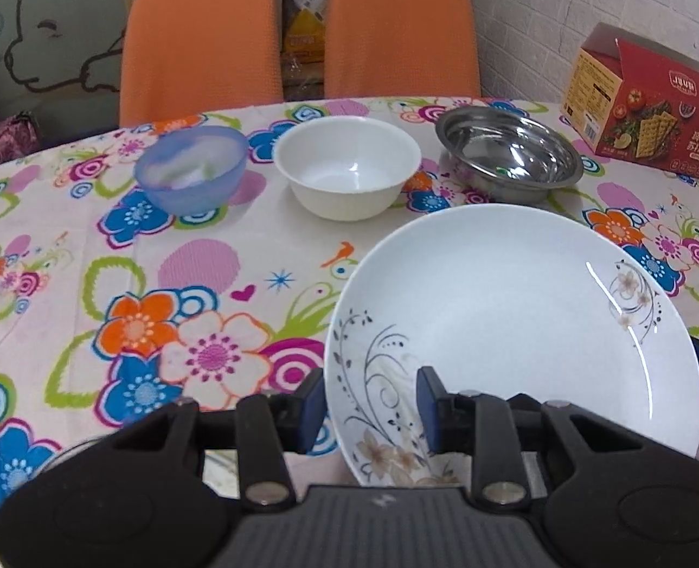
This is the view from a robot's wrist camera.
Query: From the camera's viewpoint, is the white plate seen at (510, 323) closer in than pixel (613, 27)?
Result: Yes.
Query: depth check: the floral tablecloth seen at (76, 265) vs the white bowl seen at (347, 165), which is farther
Result: The white bowl.
Query: The steel bowl seen at (507, 151): less than 670 mm from camera?
Result: Yes.
Query: Tell me how far it is between the blue bowl seen at (190, 165) and the white bowl seen at (347, 165).
Result: 151 mm.
Query: Give me the range from the camera to the red cracker box seen at (652, 117).
Result: 364 mm.
Query: Is the blue bowl seen at (190, 165) in excess of 150 mm from the lens?
Result: Yes.
